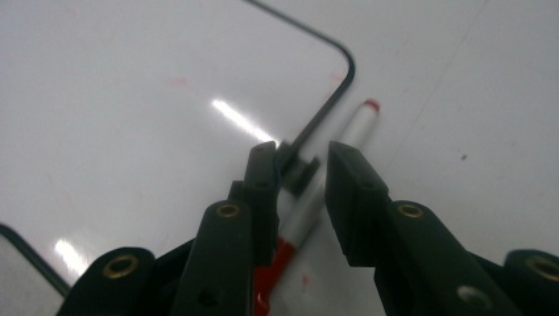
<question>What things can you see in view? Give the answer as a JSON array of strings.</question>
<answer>["white marker with red ends", "bent thin black rod or wire", "small black piece", "glossy white surface", "black gripper fingers"]</answer>
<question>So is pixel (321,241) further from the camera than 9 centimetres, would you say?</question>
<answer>Yes.</answer>
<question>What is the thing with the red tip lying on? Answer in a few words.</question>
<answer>On a glossy white surface</answer>
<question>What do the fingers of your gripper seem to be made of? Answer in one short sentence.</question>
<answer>They seem to be made of black plastic.</answer>
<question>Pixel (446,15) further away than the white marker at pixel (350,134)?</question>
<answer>Yes.</answer>
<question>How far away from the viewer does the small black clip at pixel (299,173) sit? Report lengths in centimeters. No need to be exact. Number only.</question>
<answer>12</answer>
